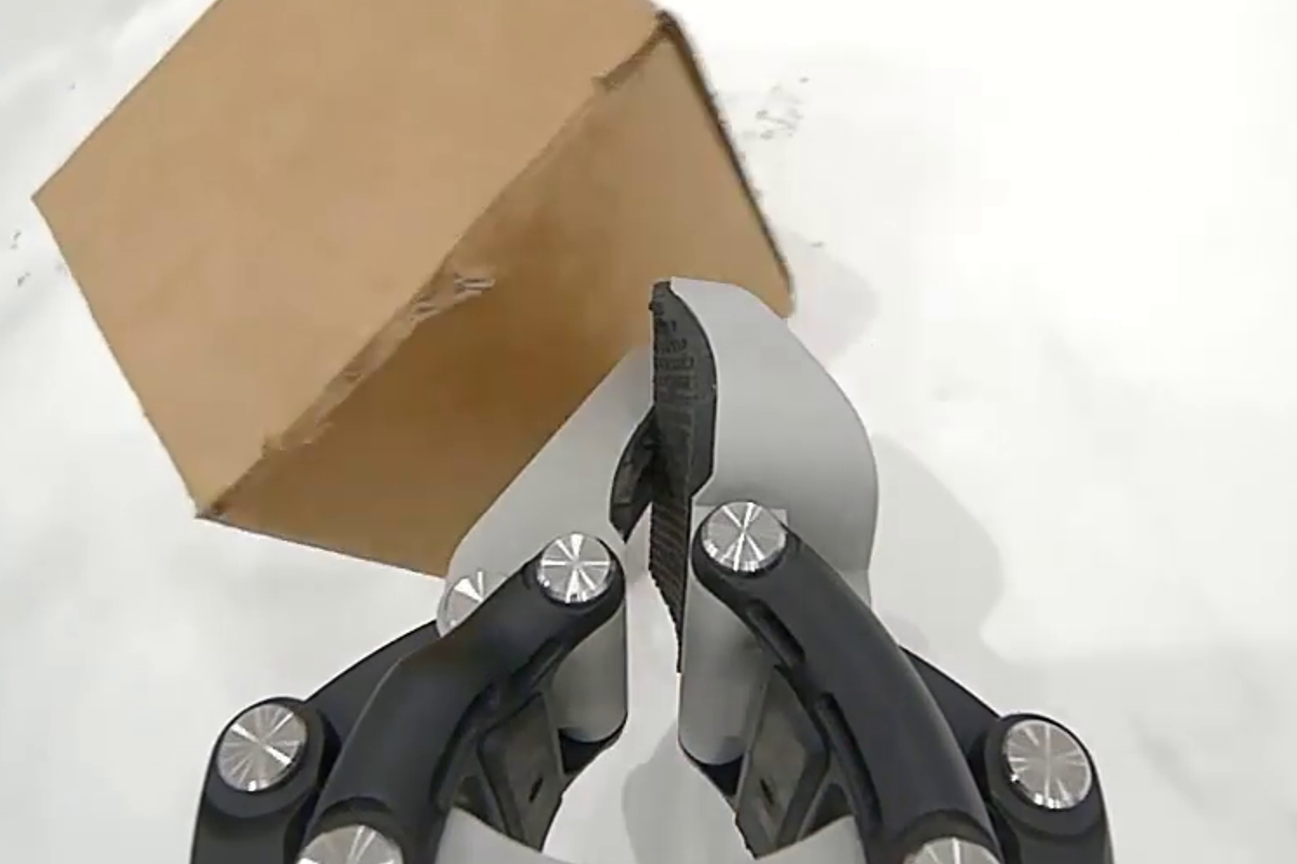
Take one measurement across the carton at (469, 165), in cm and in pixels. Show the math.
Physical size ≈ 8.6 cm
Edges: (142, 410), (669, 16)
Size in pixels = √((669 - 142)² + (410 - 16)²) = 658 px
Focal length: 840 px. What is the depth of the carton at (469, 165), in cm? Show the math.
Distance from the camera = focal length × physical size / size in pixels = 840 × 8.6 / 658 = 11.0 cm
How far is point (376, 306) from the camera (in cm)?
10.4
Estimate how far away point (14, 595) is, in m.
0.221
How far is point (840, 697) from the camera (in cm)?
7.2
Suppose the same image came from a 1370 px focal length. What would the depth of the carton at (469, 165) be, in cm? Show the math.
Distance from the camera = focal length × physical size / size in pixels = 1370 × 8.6 / 658 = 17.9 cm
